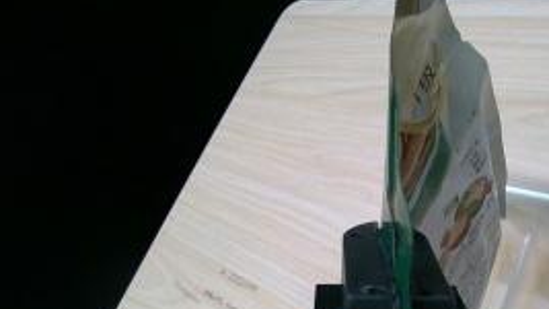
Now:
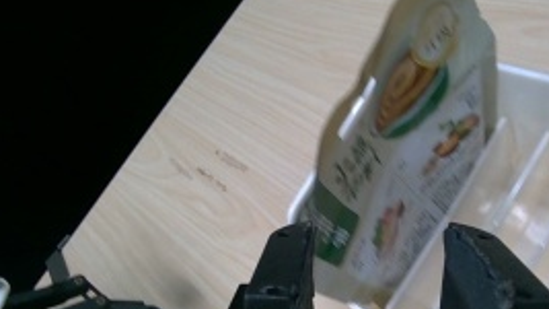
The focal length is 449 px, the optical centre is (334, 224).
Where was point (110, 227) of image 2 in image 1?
out of view
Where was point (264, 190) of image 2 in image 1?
out of view
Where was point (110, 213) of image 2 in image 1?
out of view
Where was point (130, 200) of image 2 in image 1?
out of view
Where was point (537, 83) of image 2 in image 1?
out of view
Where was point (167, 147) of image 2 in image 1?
[170, 269]
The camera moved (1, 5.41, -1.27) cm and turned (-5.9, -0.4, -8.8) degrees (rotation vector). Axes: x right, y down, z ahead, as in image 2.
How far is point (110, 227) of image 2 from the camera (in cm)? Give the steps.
In image 1: out of view, so can't triangulate
Depth ≈ 46.2 cm
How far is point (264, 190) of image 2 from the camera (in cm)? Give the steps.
In image 1: out of view, so can't triangulate
Depth ≈ 38.4 cm
